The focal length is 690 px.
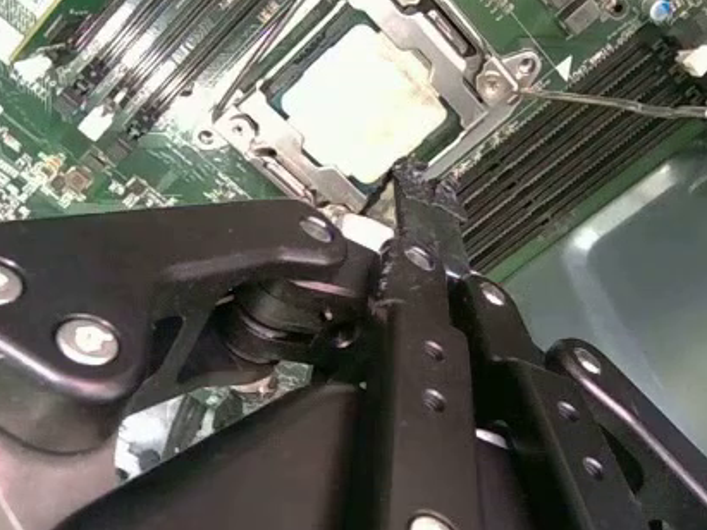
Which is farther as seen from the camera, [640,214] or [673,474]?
[640,214]

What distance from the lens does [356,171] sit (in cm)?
23.1

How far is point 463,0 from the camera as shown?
0.686 ft

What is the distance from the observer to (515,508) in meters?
0.082

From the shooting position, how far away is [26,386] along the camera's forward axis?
0.211 feet

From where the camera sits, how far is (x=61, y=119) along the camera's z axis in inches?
8.97

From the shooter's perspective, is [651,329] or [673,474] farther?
[651,329]

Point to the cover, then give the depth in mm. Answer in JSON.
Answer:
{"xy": [470, 49], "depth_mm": 215}

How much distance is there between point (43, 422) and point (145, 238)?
3.0cm

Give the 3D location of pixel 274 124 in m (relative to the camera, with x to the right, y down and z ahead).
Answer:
(-0.026, -0.046, 0.222)

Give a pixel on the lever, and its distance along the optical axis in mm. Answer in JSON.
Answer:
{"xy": [616, 100], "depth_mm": 225}

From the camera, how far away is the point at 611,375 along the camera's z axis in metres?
0.115

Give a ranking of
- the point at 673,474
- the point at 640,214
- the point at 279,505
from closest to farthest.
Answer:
the point at 279,505, the point at 673,474, the point at 640,214

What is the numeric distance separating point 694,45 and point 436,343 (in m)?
0.162

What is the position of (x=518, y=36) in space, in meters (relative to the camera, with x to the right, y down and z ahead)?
(0.053, -0.073, 0.216)

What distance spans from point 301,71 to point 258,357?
12.9 centimetres

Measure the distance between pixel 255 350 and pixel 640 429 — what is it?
0.061 meters

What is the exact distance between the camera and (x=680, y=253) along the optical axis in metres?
0.216

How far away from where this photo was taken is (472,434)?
8.1cm
